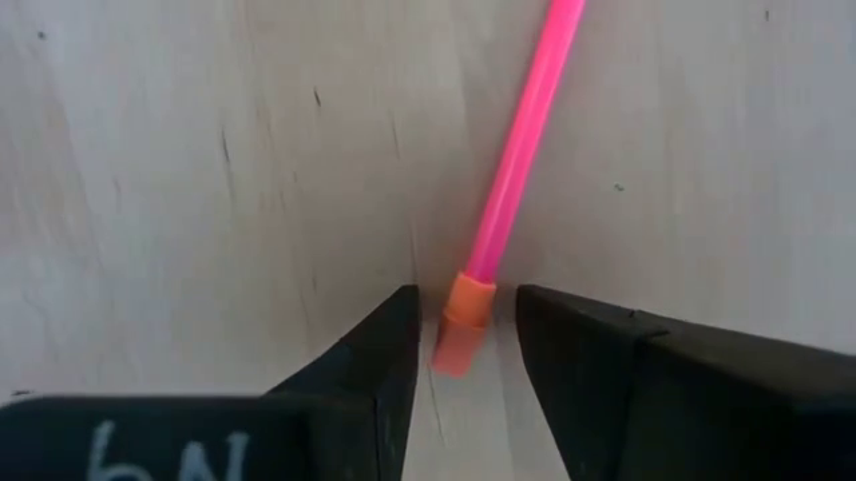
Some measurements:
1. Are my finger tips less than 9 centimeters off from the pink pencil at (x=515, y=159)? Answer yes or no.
Yes.
